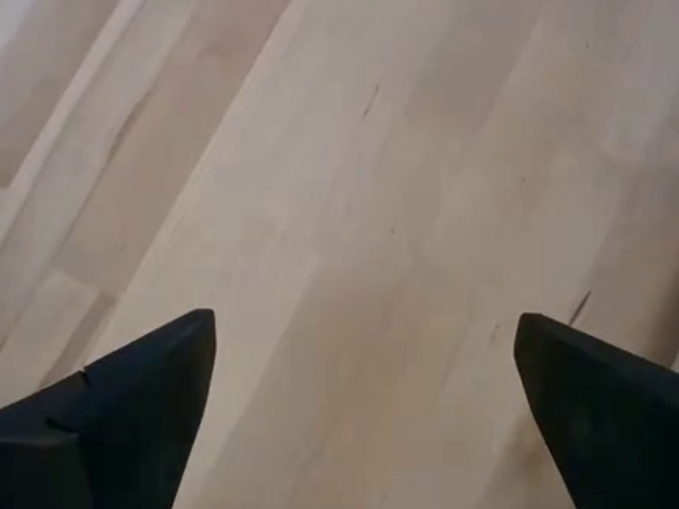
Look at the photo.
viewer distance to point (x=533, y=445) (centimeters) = 30
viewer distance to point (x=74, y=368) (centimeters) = 29
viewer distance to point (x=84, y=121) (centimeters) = 30
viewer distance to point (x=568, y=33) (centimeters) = 32
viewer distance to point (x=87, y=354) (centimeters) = 29
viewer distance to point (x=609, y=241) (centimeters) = 31
